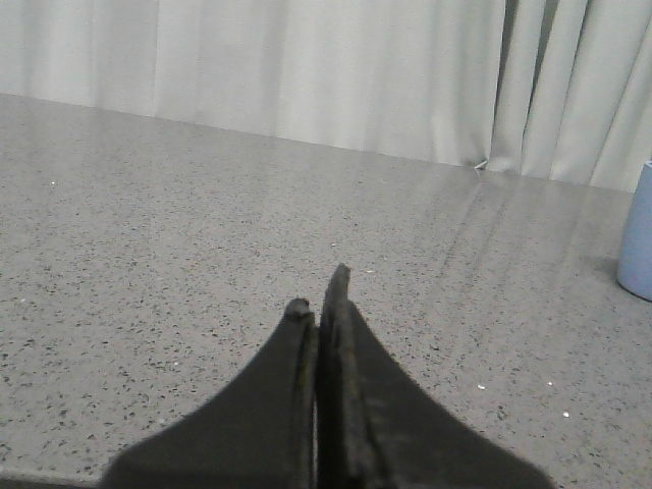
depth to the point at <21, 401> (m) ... 0.21
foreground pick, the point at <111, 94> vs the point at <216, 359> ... point at <216, 359>
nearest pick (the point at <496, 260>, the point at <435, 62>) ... point at <496, 260>
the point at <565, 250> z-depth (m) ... 0.50
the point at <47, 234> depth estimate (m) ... 0.35
